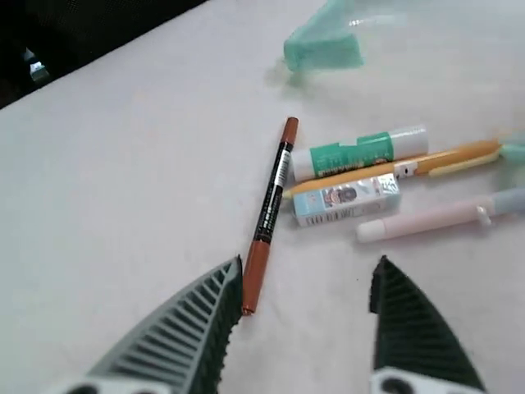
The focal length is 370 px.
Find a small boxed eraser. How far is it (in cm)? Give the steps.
Position in the image: (372, 194)
Edge pixels: (295, 212), (399, 189)
Size in pixels = √((399 − 295)² + (212 − 189)²) = 107 px
Actual size ≈ 6.1 cm
Distance from the camera = focal length × actual size ÷ size in pixels = 370 × 6.1 ÷ 107 = 21.1 cm
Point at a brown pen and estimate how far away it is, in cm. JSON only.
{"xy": [259, 249], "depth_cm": 21.8}
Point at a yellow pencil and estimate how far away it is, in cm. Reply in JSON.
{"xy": [422, 164], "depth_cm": 22.4}
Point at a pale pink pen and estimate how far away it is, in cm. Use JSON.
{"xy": [507, 201], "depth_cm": 20.0}
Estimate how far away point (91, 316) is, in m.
0.236
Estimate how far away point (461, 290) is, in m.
0.191
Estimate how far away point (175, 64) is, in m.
0.362
